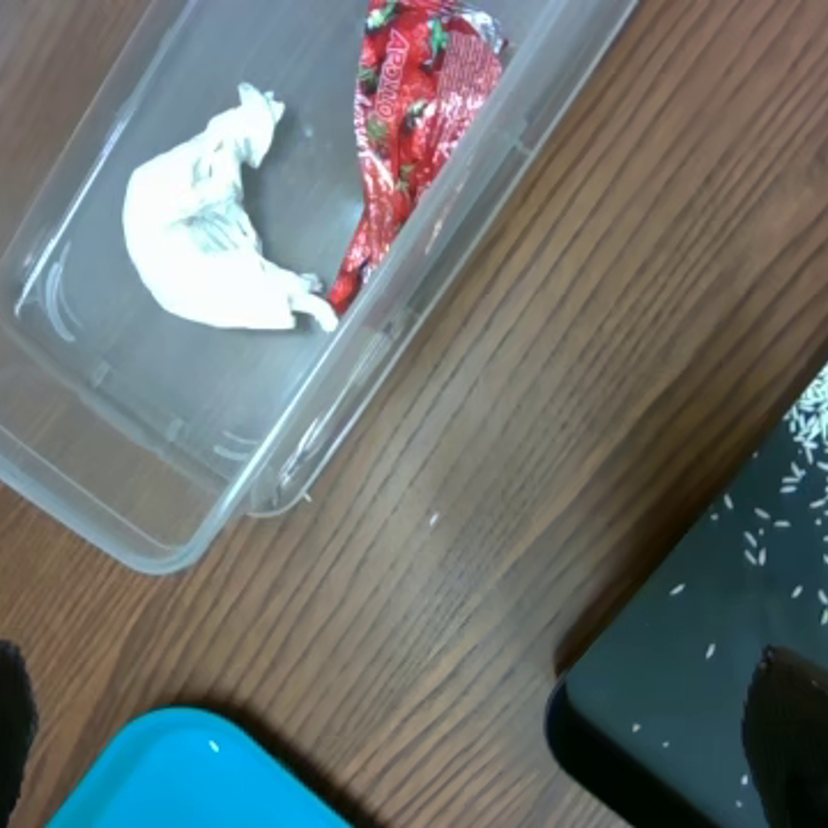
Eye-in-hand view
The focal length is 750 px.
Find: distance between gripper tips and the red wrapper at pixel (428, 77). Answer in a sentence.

From the fingertips, the distance to the red wrapper at pixel (428, 77) comes to 26.0 cm.

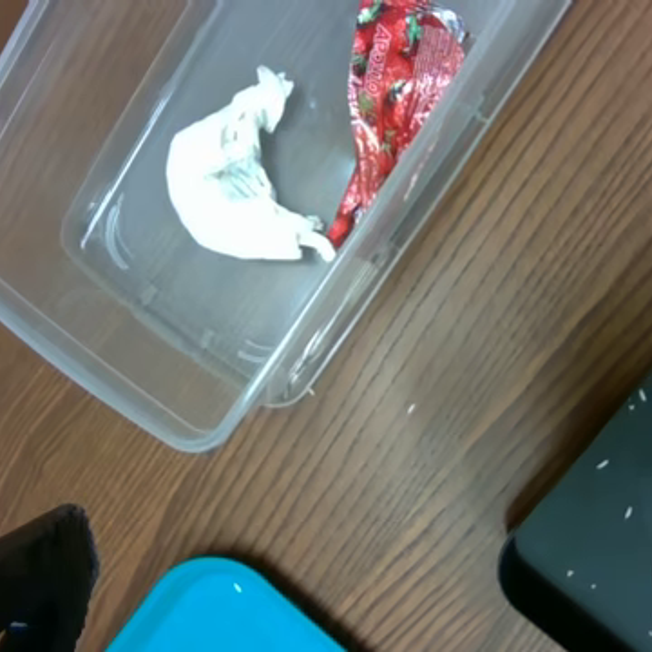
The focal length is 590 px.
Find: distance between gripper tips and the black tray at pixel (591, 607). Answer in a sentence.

From the fingertips, the distance to the black tray at pixel (591, 607) comes to 28.0 cm.

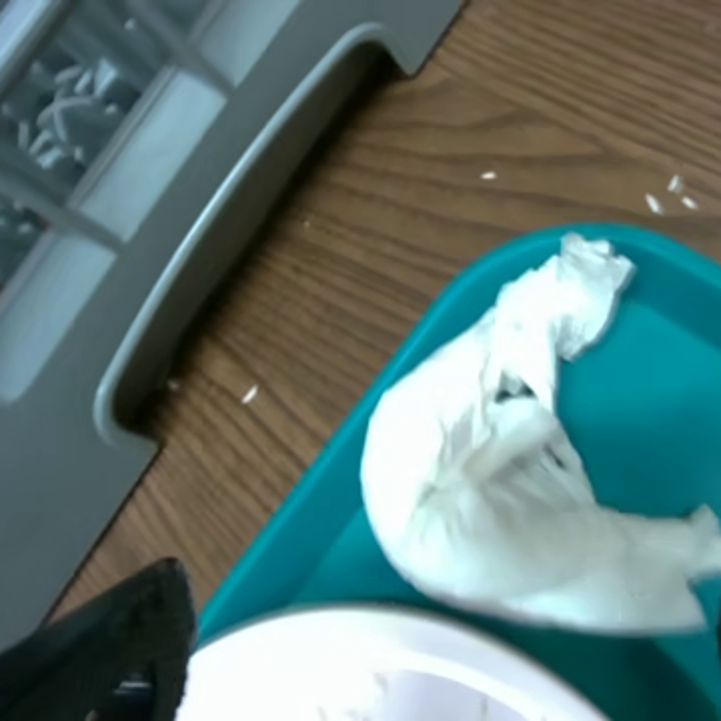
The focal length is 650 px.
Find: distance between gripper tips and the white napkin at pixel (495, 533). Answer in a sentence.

From the fingertips, the distance to the white napkin at pixel (495, 533) comes to 5.9 cm.

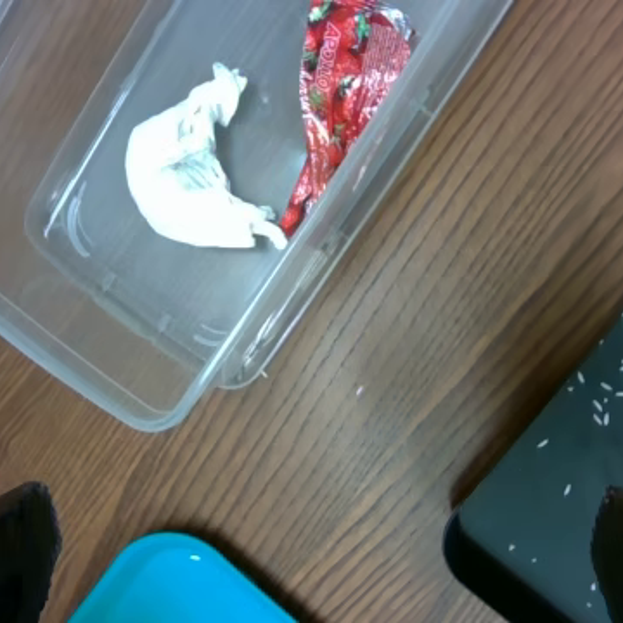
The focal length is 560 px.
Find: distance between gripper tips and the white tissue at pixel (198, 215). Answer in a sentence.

From the fingertips, the distance to the white tissue at pixel (198, 215) comes to 24.2 cm.

